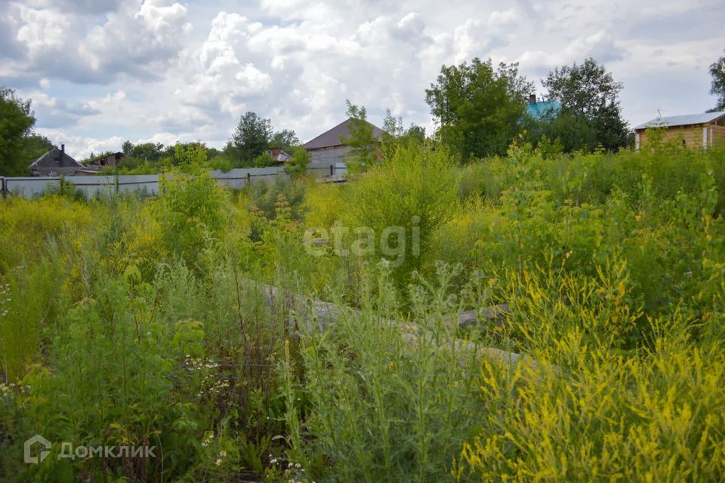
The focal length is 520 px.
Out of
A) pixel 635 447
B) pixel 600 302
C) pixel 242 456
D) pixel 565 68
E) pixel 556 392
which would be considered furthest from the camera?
pixel 565 68

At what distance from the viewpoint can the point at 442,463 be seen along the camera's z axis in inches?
70.9

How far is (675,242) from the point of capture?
12.6ft

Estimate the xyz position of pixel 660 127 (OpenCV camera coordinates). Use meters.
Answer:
(6.76, -2.58, 11.83)

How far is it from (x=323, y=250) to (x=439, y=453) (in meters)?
3.66

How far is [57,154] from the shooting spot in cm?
5519

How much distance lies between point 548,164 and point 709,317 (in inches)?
219

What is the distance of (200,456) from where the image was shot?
7.73ft

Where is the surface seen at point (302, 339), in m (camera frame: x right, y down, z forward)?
(-0.25, 0.41, 2.19)

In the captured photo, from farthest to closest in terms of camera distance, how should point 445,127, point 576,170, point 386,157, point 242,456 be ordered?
1. point 445,127
2. point 576,170
3. point 386,157
4. point 242,456

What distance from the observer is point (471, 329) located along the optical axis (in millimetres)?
1961

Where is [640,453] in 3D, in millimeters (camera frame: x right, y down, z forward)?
(769, 585, 1439)

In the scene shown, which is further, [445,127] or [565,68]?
[565,68]

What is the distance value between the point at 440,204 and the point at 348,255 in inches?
46.9

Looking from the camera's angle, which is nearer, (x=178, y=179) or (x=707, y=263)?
(x=707, y=263)

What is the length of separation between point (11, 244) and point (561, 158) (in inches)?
494

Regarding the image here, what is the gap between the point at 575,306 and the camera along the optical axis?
11.0 ft

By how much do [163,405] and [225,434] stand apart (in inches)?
14.1

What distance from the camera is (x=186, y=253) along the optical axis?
6016mm

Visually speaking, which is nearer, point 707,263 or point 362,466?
point 362,466

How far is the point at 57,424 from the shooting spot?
227cm

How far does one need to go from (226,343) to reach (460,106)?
2601 cm

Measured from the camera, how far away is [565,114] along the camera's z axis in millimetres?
33875
